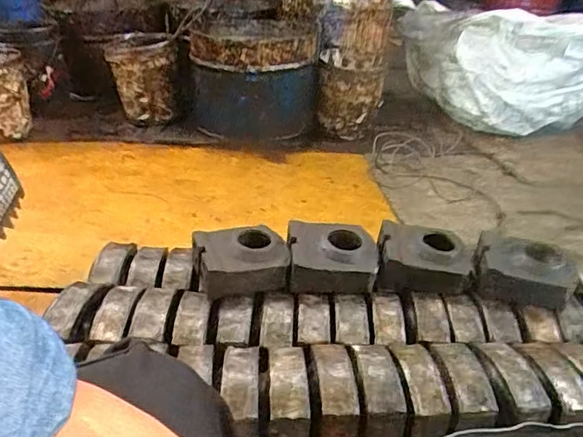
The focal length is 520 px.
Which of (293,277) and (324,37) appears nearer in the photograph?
(293,277)

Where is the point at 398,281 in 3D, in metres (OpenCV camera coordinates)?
(0.232, 0.136, 1.115)

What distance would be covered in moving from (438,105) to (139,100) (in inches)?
60.04

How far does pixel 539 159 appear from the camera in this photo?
7.639 feet

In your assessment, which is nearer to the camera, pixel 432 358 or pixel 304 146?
pixel 432 358

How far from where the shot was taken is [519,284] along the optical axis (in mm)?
1061

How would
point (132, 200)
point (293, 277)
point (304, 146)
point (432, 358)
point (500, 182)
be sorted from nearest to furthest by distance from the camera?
point (432, 358), point (293, 277), point (132, 200), point (500, 182), point (304, 146)

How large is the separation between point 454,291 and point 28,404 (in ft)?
3.180

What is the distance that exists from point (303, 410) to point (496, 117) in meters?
2.187

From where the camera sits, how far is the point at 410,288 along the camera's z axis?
43.98 inches

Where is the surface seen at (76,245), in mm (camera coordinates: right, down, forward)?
(-652, 83, 1567)

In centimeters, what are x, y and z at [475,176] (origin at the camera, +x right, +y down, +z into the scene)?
(76.3, -17.4, 214.3)

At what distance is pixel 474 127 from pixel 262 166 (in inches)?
45.38

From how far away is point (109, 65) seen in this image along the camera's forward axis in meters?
2.545

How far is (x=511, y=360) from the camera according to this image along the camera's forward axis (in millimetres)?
918

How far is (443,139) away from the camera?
265.0 cm

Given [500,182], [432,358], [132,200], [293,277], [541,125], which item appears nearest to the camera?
[432,358]

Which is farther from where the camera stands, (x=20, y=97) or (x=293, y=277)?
(x=20, y=97)

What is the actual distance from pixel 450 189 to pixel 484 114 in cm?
77.4

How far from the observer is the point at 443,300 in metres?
1.077

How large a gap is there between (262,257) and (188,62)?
1403 mm

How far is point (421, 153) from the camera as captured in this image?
2140 millimetres

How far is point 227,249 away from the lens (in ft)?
3.528
